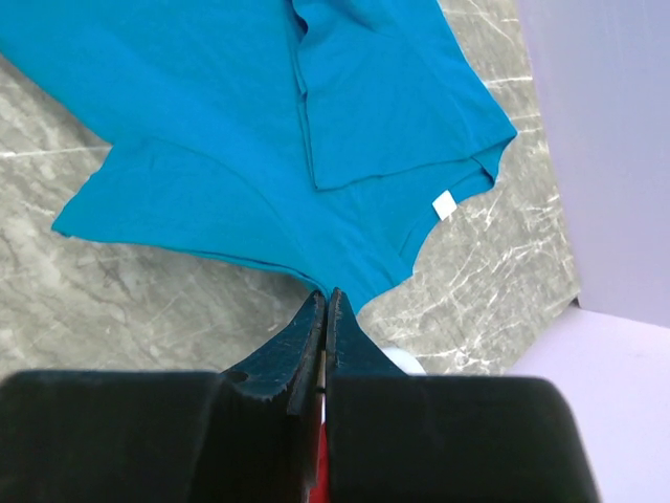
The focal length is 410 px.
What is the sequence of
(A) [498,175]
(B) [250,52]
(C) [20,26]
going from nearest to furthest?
(C) [20,26] → (B) [250,52] → (A) [498,175]

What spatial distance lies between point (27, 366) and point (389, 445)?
1.060 ft

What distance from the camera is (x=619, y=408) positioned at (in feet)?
1.565

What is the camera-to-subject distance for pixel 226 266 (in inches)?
13.00

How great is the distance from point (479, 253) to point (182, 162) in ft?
1.138

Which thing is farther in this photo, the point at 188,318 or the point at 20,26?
the point at 188,318

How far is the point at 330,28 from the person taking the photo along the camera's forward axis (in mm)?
347

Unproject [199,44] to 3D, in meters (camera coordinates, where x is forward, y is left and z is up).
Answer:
(0.297, 0.104, 0.149)

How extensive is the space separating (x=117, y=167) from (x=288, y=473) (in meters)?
0.261

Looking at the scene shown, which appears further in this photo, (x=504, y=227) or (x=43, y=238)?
(x=504, y=227)

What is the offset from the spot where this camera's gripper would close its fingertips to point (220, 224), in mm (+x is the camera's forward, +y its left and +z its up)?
(137, 80, 36)

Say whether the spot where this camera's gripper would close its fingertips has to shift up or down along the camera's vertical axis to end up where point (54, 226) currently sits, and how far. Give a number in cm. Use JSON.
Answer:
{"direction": "up", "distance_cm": 3.3}

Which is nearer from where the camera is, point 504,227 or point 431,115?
point 431,115

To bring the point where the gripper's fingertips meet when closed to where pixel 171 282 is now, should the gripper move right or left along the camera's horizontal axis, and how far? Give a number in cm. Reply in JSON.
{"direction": "left", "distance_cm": 12.4}

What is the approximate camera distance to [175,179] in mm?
281

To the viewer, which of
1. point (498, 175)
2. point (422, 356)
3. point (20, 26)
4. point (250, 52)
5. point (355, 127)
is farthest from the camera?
point (498, 175)

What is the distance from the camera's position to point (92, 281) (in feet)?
0.922

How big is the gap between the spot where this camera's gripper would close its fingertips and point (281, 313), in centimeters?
22.0

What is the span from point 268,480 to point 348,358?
0.033 m

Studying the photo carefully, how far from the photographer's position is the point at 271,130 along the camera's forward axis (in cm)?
33.4

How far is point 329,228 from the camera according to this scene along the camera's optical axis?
14.62 inches

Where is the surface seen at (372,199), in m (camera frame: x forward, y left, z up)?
(0.393, -0.028, 0.047)

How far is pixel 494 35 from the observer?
0.459 m

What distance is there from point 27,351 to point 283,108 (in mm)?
250

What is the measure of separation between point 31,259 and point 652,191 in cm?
60.0

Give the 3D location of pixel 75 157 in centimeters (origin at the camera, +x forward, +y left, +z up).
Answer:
(26.8, 17.5, 6.0)

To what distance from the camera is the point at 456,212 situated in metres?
0.460
